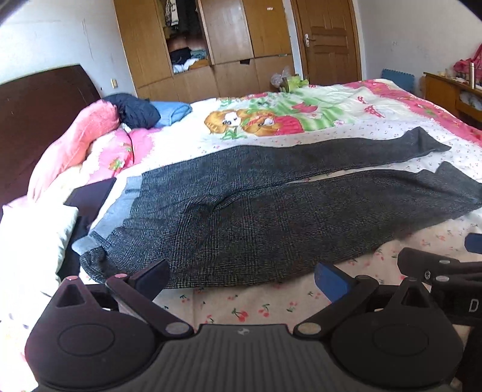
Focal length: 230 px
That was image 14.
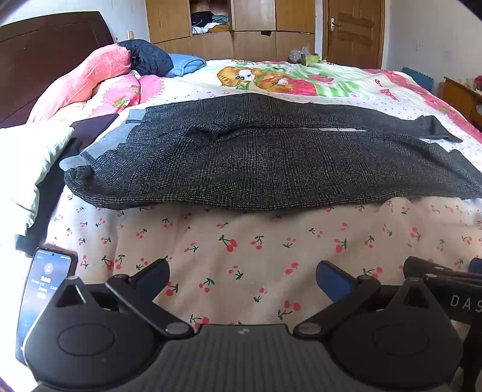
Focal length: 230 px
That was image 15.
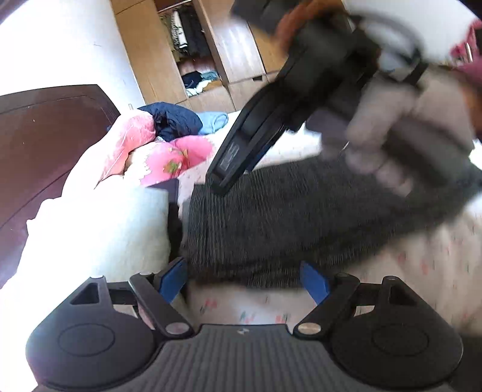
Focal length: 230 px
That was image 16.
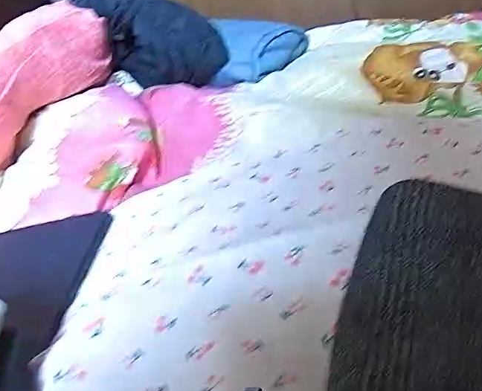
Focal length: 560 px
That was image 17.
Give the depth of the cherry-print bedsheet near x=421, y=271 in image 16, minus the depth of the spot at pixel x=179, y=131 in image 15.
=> -136 mm
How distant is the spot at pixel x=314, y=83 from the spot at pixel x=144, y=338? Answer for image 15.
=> 714 mm
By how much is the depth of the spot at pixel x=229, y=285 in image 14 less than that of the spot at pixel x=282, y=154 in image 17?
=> 258 mm
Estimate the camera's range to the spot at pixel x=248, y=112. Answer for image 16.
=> 115 mm
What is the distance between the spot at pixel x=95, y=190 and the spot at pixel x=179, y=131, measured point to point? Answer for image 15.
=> 139 mm
